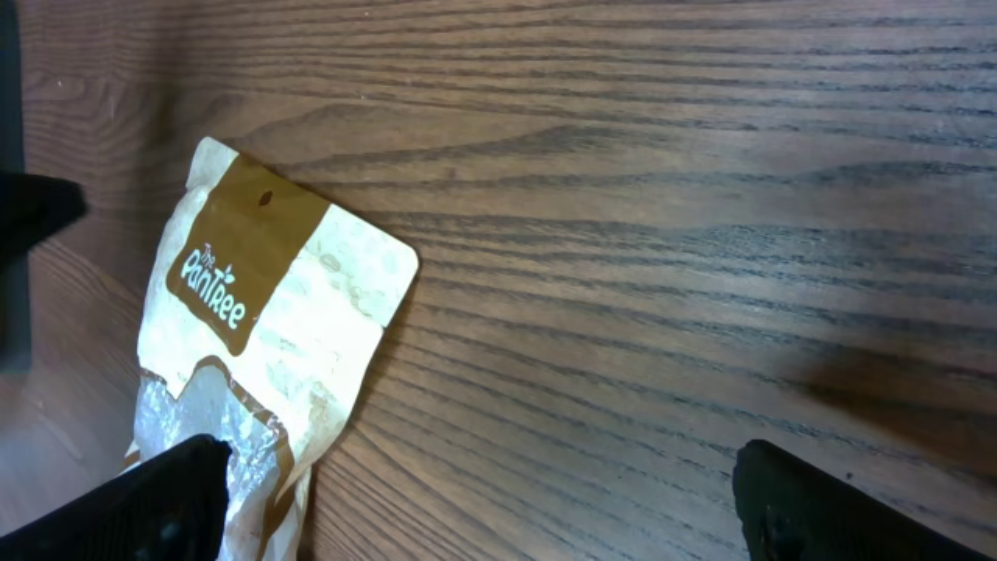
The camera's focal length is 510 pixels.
how far is the packet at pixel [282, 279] away from the gripper tips
a. 20.2 centimetres b. 12.6 centimetres
b.
